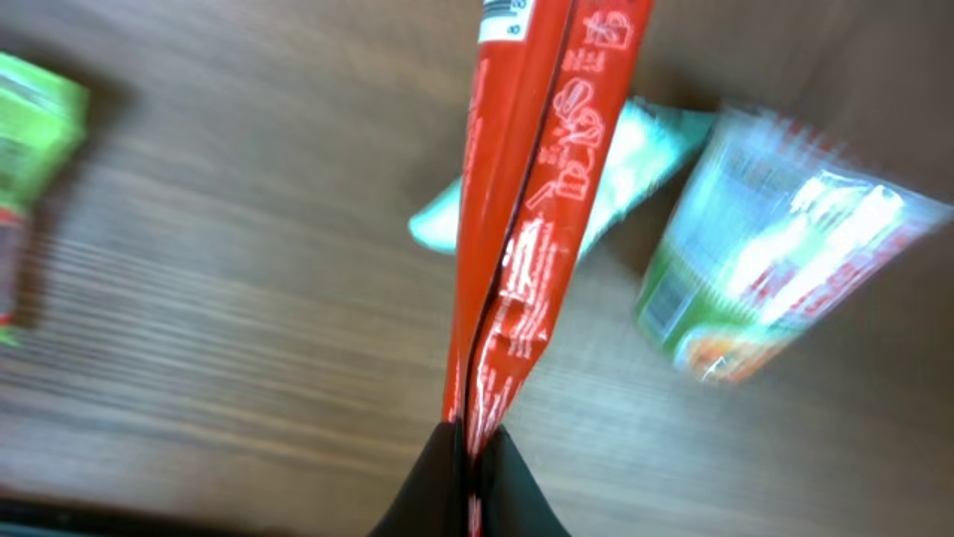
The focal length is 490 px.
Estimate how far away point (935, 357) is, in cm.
31.7
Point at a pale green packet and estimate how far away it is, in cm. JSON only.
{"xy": [40, 99], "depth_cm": 20.4}
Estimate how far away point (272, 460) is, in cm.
33.6
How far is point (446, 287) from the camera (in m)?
0.278
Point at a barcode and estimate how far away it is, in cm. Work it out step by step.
Pixel: (674, 293)
Opposite edges: (652, 295), (682, 314)
Size in pixels = √((682 − 652)² + (314 − 295)²) = 36 px
Real size ≈ 1.7 cm
Depth = focal length × real size ÷ size in pixels = 490 × 1.7 ÷ 36 = 23.1 cm
